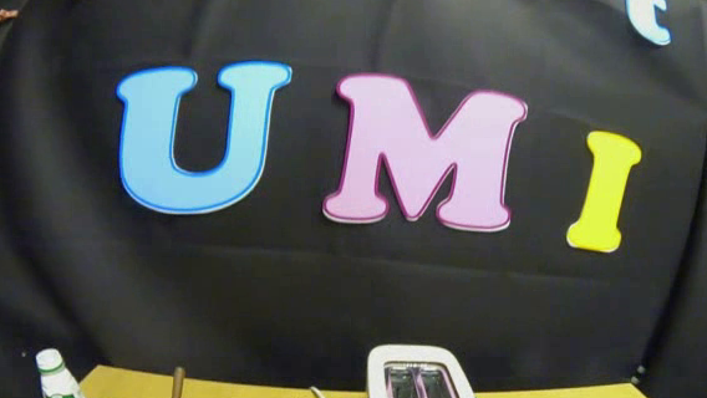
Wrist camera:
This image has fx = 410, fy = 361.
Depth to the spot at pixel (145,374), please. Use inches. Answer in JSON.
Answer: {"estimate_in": 23.8}
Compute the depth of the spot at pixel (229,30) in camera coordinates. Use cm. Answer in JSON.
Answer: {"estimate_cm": 66.3}
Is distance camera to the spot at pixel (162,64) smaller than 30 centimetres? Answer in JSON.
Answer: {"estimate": false}
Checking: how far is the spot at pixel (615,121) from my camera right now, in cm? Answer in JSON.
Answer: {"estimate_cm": 69.6}
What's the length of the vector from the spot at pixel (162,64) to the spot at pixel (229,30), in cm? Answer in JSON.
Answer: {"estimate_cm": 14.0}
